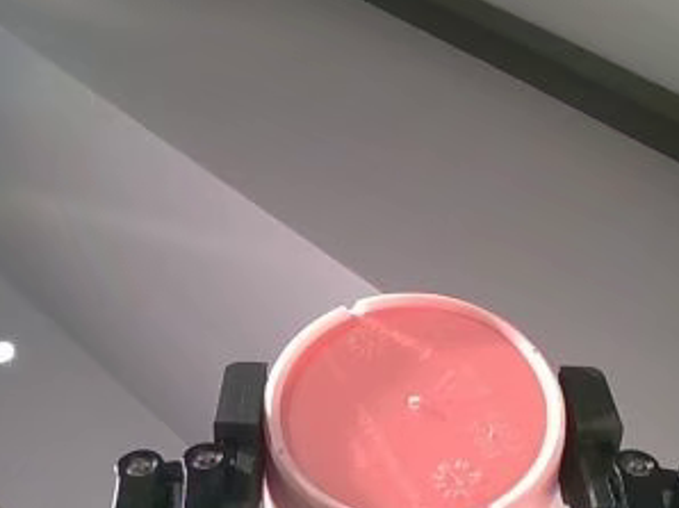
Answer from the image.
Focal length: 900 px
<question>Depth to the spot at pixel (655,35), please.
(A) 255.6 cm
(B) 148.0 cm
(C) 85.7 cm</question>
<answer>(C) 85.7 cm</answer>
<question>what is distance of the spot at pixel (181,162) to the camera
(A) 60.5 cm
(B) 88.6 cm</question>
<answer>(B) 88.6 cm</answer>
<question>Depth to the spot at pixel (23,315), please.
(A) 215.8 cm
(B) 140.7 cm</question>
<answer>(B) 140.7 cm</answer>
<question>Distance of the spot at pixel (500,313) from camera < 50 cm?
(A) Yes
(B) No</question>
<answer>(B) No</answer>
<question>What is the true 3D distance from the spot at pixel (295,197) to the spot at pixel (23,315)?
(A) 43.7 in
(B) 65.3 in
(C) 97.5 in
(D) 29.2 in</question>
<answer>(D) 29.2 in</answer>
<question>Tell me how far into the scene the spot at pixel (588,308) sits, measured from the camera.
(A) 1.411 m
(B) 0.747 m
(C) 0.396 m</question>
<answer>(B) 0.747 m</answer>
